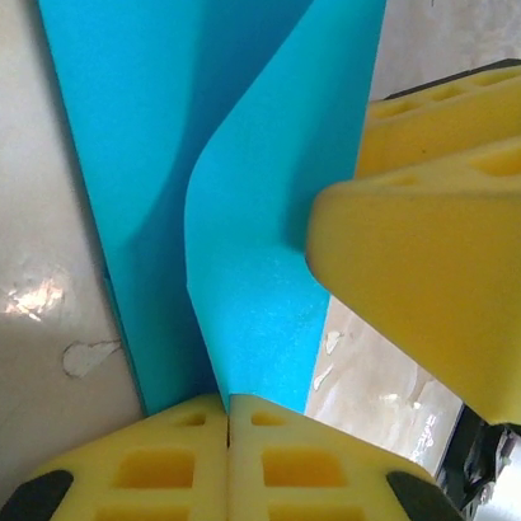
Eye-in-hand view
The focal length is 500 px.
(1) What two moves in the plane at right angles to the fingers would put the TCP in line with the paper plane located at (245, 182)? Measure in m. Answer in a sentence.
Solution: That's 0.003 m to the right and 0.044 m up.
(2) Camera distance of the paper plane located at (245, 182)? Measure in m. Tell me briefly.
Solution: Depth: 0.082 m.
